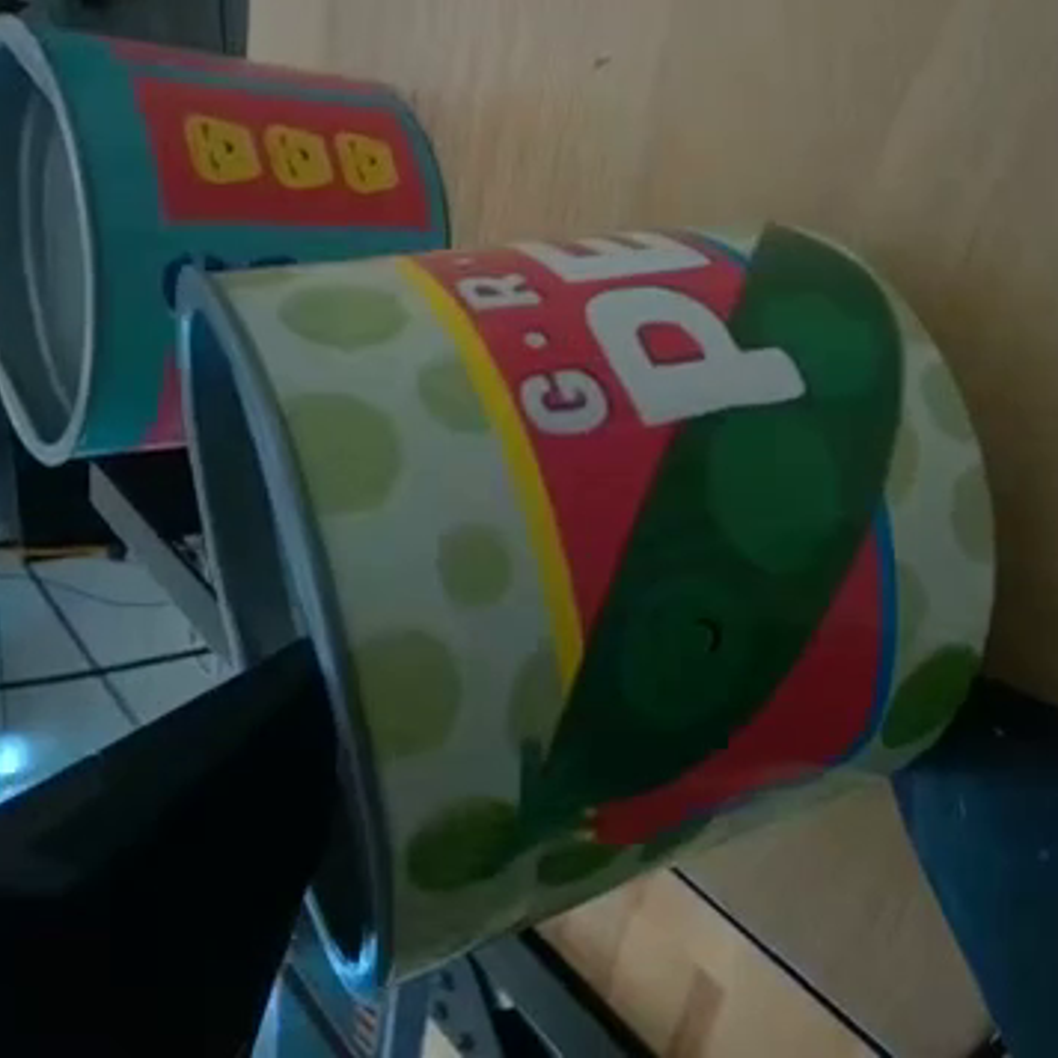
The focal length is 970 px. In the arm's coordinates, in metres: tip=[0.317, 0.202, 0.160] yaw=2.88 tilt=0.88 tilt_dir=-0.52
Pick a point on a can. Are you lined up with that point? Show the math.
Can: at (158, 156)
Going straight down, the gripper lands at: (759, 660)
Offset right in the image ≈ -0.062 m
Offset up in the image ≈ 0.066 m
Image right, in the arm's axes = (cos(yaw), sin(yaw)) = (cos(2.88), sin(2.88)) = (-0.966, 0.259)
Image up, in the arm's axes = (-sin(yaw), cos(yaw)) = (-0.259, -0.966)
Move = offset right * image right + offset up * image up = -0.062 * (-0.966, 0.259) + 0.066 * (-0.259, -0.966) = (0.043, -0.080) m
Goal = tip + move = (0.317, 0.202) + (0.043, -0.080) = (0.360, 0.122) m
Length of the move = sqrt(0.043^2 + (-0.080)^2) = 0.091 m
Lined up (within 0.02 m)? 0.091 >= 0.02, so no
